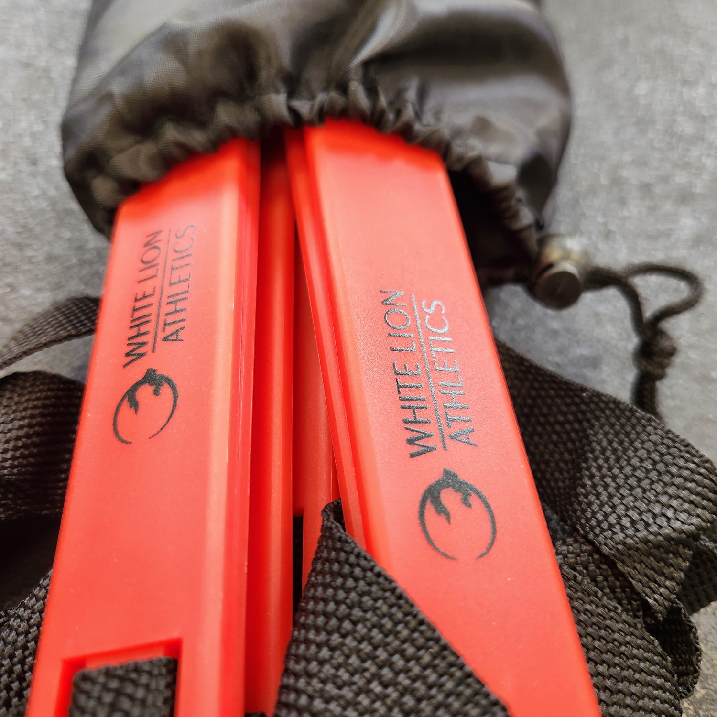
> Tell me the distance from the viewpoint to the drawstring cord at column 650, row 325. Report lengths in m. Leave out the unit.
0.221
